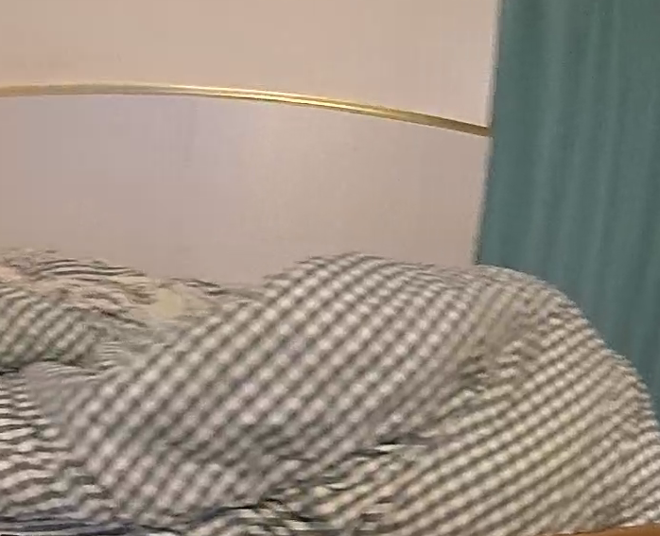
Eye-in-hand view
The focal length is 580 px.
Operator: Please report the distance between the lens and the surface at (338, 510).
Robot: 534 millimeters
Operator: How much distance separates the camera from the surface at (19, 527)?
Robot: 476 millimeters
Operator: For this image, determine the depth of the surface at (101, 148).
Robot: 1270 millimeters
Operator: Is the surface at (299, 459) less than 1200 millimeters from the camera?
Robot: Yes
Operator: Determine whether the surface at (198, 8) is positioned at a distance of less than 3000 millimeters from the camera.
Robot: Yes
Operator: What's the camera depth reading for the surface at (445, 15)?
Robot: 1356 millimeters
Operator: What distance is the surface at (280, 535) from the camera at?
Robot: 558 millimeters
